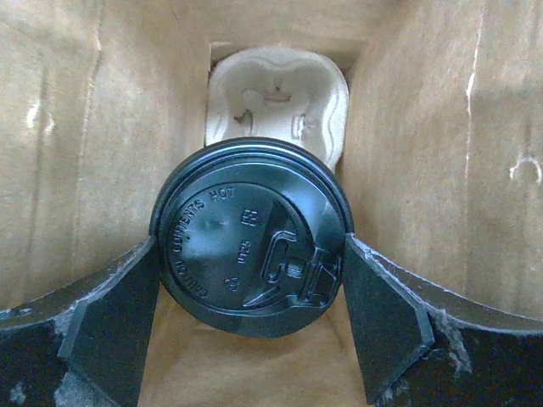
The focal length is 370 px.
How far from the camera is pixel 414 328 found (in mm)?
80

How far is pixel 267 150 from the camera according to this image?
0.14m

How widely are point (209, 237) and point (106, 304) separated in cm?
6.0

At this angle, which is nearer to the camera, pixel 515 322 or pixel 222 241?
pixel 515 322

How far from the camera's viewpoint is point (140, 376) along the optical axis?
11.4 centimetres

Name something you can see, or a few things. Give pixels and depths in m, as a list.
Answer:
- pale pulp tray [276,89]: 0.231 m
- takeout coffee [250,238]: 0.146 m

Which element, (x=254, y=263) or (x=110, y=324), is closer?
(x=110, y=324)

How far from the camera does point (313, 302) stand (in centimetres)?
15.1

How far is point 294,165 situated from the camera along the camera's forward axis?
0.470 ft

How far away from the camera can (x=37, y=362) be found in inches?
2.36

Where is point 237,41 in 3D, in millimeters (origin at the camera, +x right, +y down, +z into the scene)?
(-20, -96, 216)

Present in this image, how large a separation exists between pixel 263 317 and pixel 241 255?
28 millimetres

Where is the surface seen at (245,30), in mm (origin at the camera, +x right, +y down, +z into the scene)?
(-15, -98, 207)

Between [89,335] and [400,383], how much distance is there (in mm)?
73

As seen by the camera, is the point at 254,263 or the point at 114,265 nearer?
the point at 114,265

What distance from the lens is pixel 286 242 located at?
147 mm

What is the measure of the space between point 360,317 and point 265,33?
16.5cm

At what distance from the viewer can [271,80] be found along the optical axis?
0.23 m
